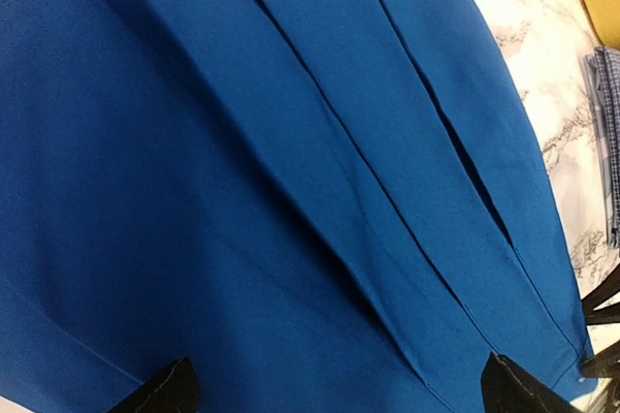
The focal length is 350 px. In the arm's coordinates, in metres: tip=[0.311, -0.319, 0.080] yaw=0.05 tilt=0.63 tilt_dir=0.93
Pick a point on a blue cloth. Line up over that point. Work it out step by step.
Blue cloth: at (266, 180)
Spot straight below the gripper: (293, 337)
Offset right in the picture ≈ -0.009 m
Offset up in the picture ≈ 0.064 m
Picture right, in the arm's axes = (cos(yaw), sin(yaw)) = (cos(0.05), sin(0.05)) = (0.999, 0.050)
Picture up, in the arm's axes = (-sin(yaw), cos(yaw)) = (-0.050, 0.999)
Move = offset right · picture right + offset up · picture up = -0.009 · (0.999, 0.050) + 0.064 · (-0.050, 0.999) = (-0.012, 0.063) m
Target = tip + move = (0.311, -0.319) + (-0.012, 0.063) = (0.299, -0.256) m
Distance to move = √((-0.012)² + 0.063²) = 0.064 m
Lined up before the move (within 0.02 m)? 0.064 ≥ 0.02, so no
